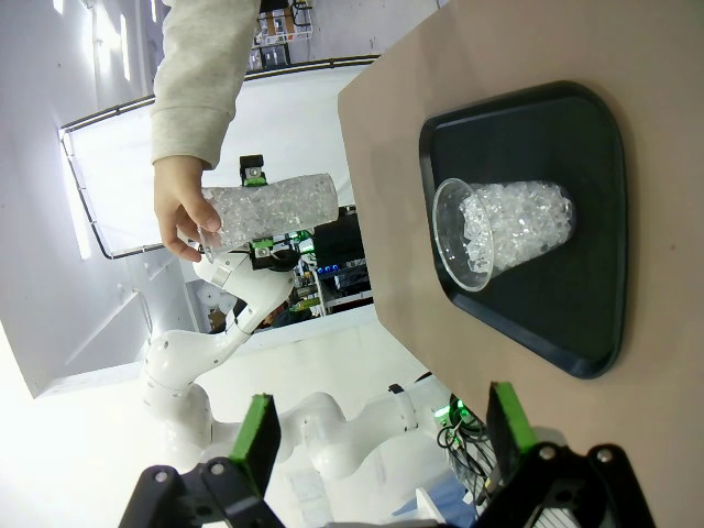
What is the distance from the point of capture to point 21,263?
5.922ft

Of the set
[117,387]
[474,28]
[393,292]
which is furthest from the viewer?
[117,387]

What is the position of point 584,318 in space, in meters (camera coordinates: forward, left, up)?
(0.321, -0.216, -0.040)

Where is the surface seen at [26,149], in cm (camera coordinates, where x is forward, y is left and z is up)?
(191.6, 220.9, 86.0)

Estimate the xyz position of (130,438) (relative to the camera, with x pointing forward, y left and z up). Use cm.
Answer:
(173.0, 117.4, -86.0)

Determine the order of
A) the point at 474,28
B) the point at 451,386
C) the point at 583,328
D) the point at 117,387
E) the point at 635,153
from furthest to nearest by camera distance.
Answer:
1. the point at 117,387
2. the point at 451,386
3. the point at 474,28
4. the point at 583,328
5. the point at 635,153

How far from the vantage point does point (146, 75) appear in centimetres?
479.6

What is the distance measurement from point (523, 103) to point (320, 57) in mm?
4393

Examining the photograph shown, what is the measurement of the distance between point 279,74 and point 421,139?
1.97 metres

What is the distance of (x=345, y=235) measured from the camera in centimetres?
246.9

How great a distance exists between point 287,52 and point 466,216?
5572 millimetres

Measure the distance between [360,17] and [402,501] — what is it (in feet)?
11.65

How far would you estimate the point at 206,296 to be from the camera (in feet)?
18.86

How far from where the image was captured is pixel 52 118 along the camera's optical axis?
2251mm

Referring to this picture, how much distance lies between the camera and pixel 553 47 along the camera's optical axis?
0.865ft

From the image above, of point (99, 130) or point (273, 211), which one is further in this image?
point (99, 130)

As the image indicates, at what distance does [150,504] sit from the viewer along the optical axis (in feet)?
0.26

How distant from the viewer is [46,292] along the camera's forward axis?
80.66 inches

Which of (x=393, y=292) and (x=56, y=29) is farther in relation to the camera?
(x=56, y=29)

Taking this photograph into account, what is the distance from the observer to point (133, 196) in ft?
7.29

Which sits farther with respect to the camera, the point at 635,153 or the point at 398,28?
the point at 398,28

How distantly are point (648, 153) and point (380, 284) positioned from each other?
747 millimetres
